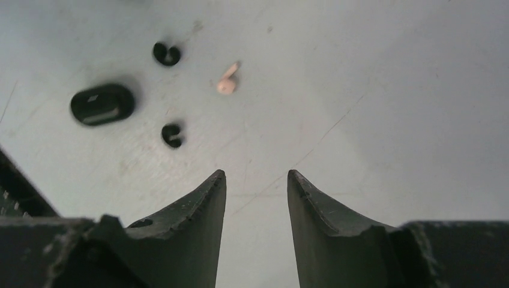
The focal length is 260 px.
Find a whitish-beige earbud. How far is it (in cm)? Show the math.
Pixel: (227, 84)
Opposite edges: (224, 93), (231, 66)
Apparent size = sqrt((231 - 224)**2 + (93 - 66)**2) = 28 px
Physical size ~ 2.8 cm
Distance = focal length * physical size / apparent size = 260 * 2.8 / 28 = 26.0 cm
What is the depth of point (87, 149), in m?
0.287
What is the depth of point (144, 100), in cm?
27.1
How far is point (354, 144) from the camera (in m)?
0.259
